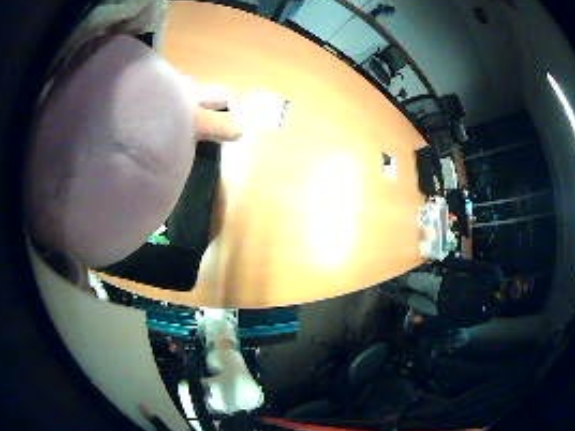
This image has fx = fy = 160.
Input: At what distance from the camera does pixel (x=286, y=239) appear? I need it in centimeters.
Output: About 55.4 centimeters
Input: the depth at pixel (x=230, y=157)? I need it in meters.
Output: About 0.482 meters
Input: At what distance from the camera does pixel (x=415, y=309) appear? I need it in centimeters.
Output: About 104.6 centimeters
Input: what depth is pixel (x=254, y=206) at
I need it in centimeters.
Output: About 51.3 centimeters
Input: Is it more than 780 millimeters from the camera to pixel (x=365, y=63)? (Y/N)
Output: Y
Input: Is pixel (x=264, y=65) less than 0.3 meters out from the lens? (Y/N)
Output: N
